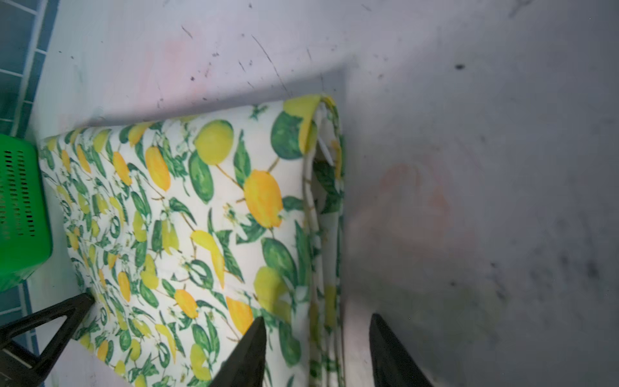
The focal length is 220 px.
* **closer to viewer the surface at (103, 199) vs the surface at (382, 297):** surface at (382, 297)
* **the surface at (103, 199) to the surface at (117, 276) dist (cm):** 6.5
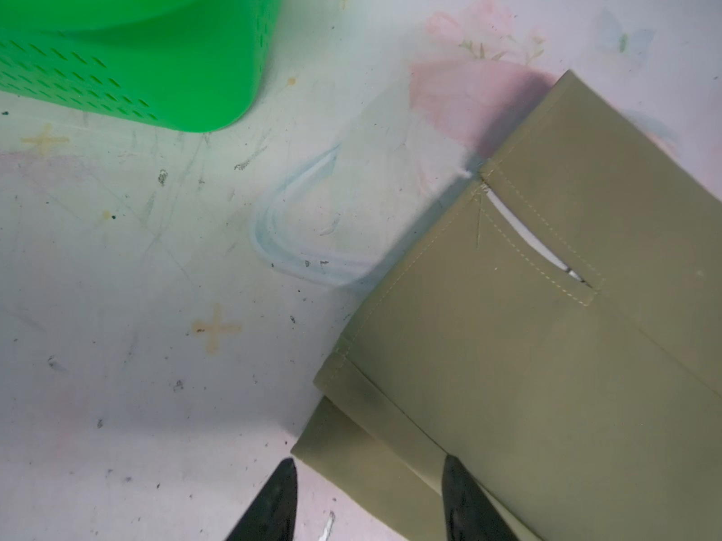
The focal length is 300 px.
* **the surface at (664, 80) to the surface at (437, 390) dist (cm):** 25.1
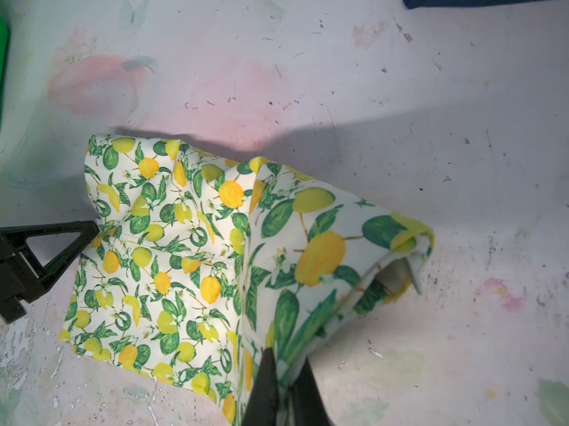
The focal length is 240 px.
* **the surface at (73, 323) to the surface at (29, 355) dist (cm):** 10.6
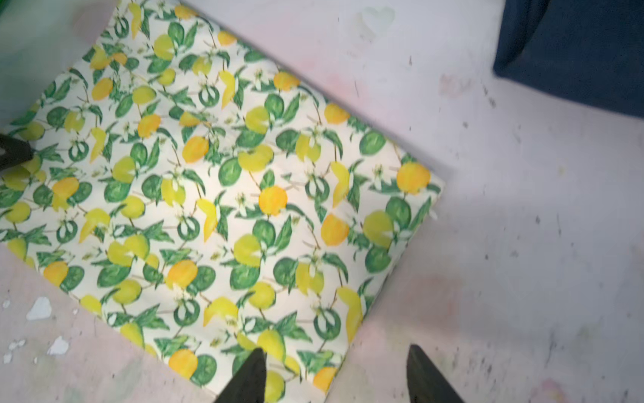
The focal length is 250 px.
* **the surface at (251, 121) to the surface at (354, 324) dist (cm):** 17.3
